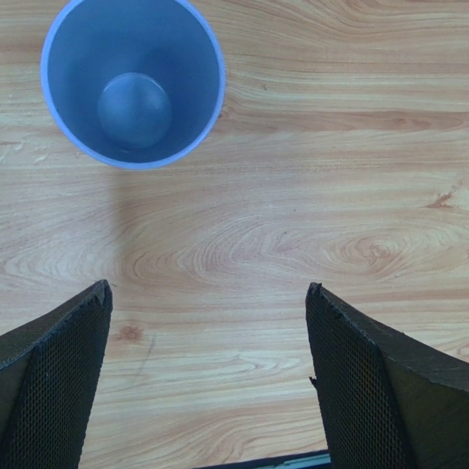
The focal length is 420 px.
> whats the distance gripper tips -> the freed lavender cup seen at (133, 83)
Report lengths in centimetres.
18.4 centimetres away.
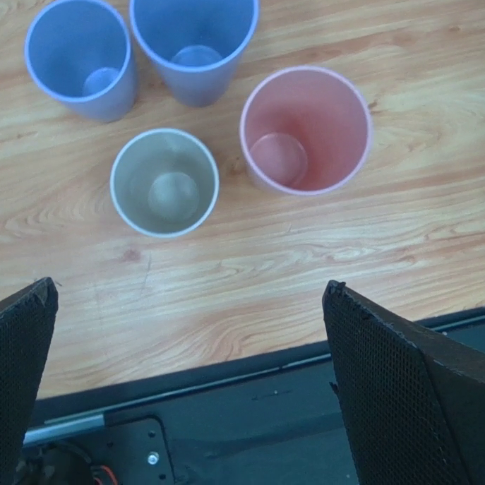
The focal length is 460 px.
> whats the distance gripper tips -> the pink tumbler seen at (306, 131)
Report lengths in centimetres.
29.3 centimetres away.
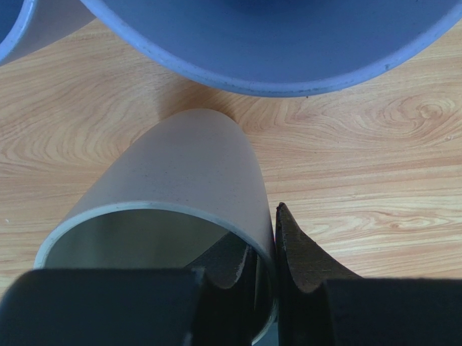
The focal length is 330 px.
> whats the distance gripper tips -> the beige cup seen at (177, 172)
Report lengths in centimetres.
5.6 centimetres away.
